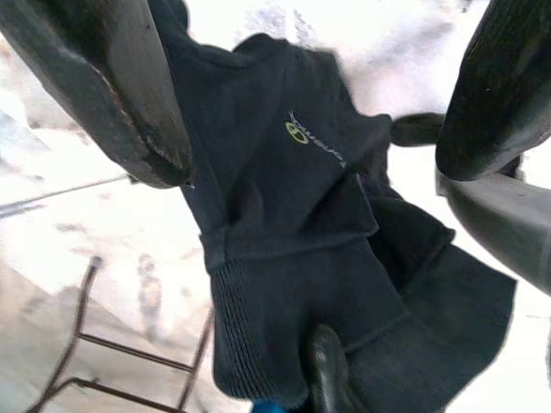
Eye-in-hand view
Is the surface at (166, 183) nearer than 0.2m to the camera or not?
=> yes
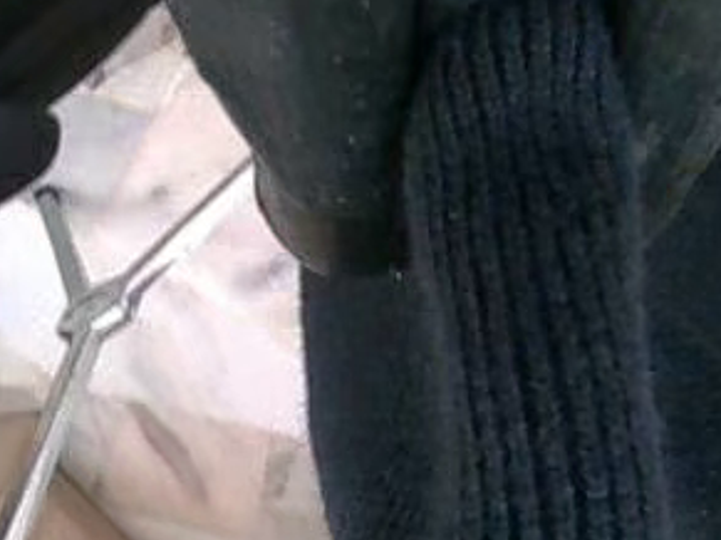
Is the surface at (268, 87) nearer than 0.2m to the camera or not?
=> yes
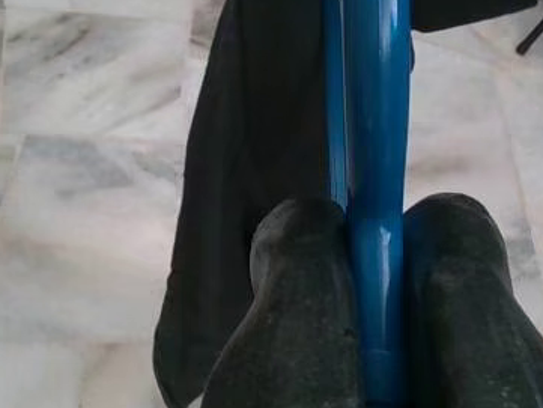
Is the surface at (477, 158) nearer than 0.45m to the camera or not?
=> no
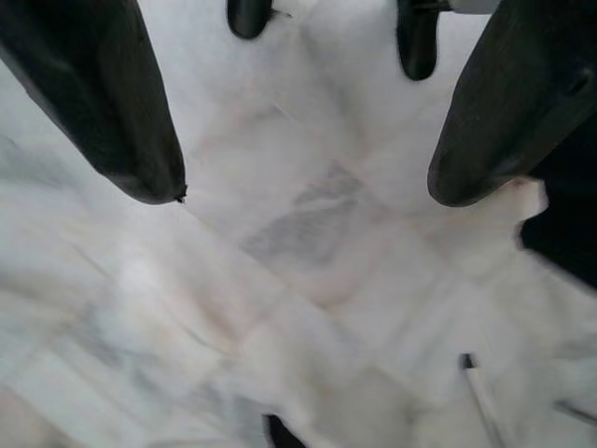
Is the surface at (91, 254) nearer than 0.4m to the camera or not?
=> no
